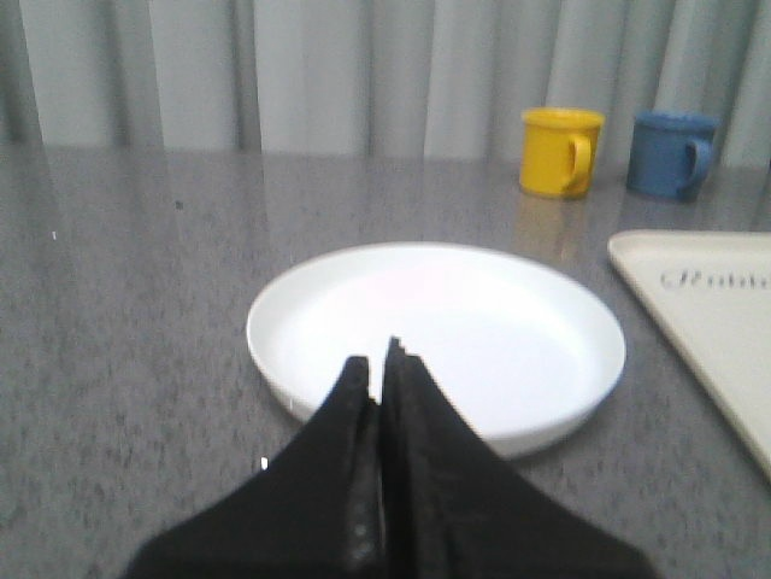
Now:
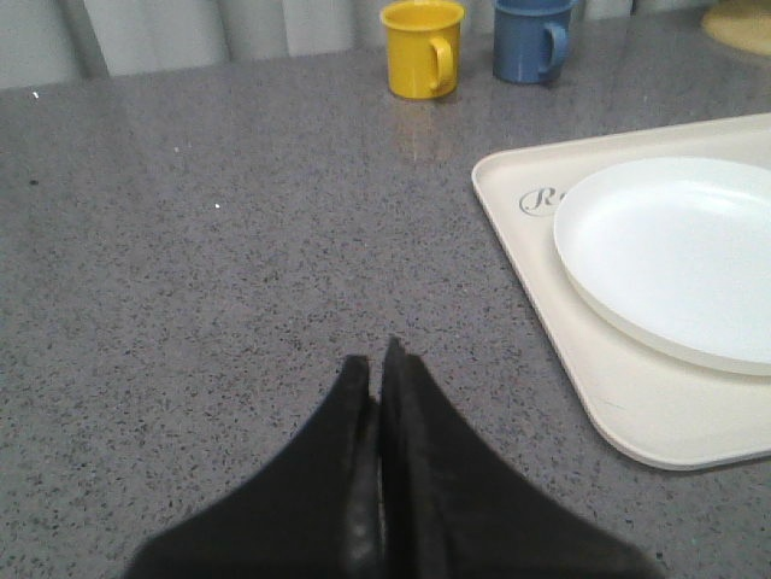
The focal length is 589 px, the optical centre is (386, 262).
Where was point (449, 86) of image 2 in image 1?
[582, 185]
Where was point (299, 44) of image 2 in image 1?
[435, 149]
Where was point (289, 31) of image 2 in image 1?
[428, 135]
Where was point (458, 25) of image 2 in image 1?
[597, 131]
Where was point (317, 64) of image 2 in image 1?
[449, 165]
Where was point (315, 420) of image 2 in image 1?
on the gripper
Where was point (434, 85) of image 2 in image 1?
[567, 181]
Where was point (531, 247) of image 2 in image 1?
[677, 312]
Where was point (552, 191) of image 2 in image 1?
[697, 273]
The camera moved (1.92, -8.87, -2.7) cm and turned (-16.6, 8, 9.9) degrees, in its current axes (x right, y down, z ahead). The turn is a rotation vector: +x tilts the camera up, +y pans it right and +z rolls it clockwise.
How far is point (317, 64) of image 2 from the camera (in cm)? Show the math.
In image 1: (449, 165)
Lens distortion: small
Without the rotation = (449, 165) rotated by (16.6, -8, -9.9) degrees = (333, -27)
Parallax in y = -27 − 64 = -91 px
Pixels from centre = -27 − 262 = -289 px
Depth = (focal length × move down − pixels from centre × move ahead) / parallax = (589 × (-8.87) − (-289) × (-2.7)) / (-91) = (-5224.43 − 780.3) / (-91) = -6004.73 / (-91) = 66.0 cm
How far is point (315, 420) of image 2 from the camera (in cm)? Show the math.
In image 1: it moves with the camera, so can't triangulate
Estimated depth ≈ 9.2 cm
